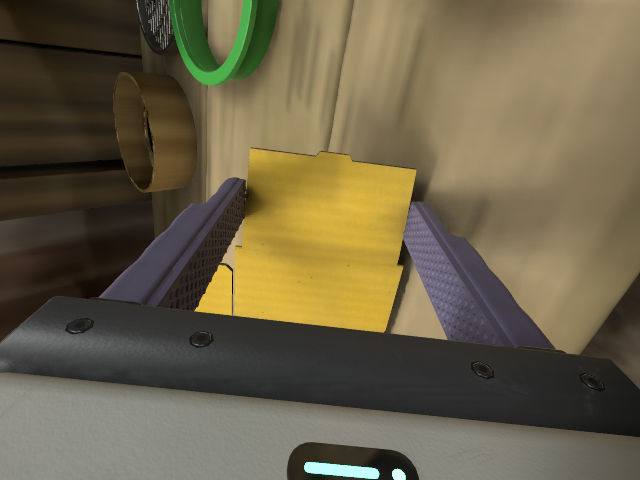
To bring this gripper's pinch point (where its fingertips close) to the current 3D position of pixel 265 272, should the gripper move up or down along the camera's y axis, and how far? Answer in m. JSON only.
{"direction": "down", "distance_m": 0.039}

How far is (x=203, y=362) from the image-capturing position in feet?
0.216

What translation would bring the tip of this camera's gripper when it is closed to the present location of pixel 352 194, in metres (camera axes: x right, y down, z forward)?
(0.014, -0.008, -0.007)

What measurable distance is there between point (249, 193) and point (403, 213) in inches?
3.54

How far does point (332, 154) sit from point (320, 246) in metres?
0.057

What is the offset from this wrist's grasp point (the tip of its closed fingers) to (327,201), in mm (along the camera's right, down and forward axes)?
(0, -4, -5)

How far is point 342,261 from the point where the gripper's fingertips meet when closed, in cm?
3.6

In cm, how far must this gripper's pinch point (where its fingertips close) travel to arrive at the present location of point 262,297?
7.6

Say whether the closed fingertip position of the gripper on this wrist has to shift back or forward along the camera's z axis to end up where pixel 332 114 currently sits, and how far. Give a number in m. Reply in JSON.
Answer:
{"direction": "forward", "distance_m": 0.049}

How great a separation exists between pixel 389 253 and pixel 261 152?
97 mm

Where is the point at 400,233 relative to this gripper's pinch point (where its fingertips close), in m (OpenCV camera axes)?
(0.044, 0.014, 0.004)

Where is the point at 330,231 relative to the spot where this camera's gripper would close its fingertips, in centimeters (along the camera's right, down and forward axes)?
(0.2, 1.3, 0.4)

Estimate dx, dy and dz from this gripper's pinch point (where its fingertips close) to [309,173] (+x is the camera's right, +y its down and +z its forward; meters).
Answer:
(-0.010, -0.019, -0.012)

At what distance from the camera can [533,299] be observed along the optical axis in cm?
17.9

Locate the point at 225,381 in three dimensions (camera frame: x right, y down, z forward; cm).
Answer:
(-1.7, 2.5, 6.3)

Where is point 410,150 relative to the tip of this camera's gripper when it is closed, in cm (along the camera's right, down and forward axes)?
(5.1, -3.6, 0.5)

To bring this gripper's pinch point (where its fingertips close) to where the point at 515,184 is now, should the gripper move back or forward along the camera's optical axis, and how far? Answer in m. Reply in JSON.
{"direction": "back", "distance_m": 0.034}

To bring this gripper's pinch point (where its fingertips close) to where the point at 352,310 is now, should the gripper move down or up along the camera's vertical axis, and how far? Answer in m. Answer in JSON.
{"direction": "down", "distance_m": 0.066}

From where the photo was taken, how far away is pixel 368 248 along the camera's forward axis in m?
0.216

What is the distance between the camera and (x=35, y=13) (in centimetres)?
42.9
